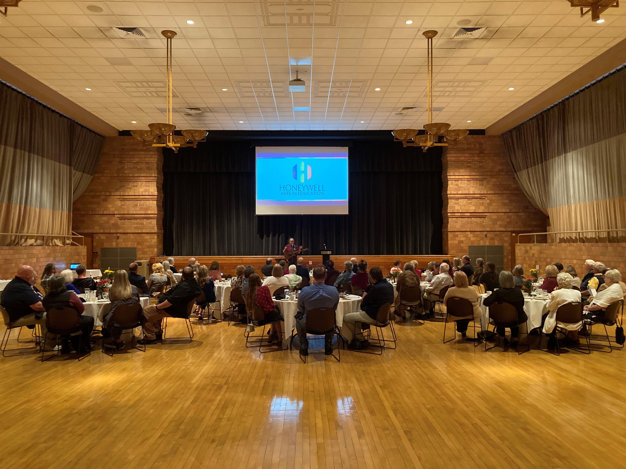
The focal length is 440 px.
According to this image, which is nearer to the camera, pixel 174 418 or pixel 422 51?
pixel 174 418

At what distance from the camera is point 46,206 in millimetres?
12828

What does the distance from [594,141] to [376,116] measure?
6.04 m

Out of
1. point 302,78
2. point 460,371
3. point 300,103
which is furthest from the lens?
point 300,103

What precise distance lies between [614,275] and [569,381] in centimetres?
217

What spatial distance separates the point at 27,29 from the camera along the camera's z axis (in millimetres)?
8055

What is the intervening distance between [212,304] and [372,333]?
3.61 m

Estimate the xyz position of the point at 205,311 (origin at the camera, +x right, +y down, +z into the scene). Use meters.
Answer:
(-2.47, 1.77, 10.09)

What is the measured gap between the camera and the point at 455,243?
15820 mm

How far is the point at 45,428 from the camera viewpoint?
383 centimetres

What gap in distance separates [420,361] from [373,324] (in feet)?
2.57

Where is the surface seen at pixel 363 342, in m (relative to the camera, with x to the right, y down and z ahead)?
(0.76, 1.63, 6.65)

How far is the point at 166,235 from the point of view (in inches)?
674

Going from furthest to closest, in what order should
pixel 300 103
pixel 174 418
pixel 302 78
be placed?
pixel 300 103 → pixel 302 78 → pixel 174 418

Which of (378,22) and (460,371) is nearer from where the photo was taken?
(460,371)

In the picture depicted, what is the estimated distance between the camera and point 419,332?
25.8ft

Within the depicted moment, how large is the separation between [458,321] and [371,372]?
7.60ft

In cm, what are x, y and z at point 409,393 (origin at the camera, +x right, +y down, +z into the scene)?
(103, 170, 470)

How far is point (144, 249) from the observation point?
1568 centimetres

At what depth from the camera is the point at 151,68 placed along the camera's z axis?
390 inches

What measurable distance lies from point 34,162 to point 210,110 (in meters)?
5.04

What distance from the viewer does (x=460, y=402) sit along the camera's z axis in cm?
443

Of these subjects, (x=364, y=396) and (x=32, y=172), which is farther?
(x=32, y=172)
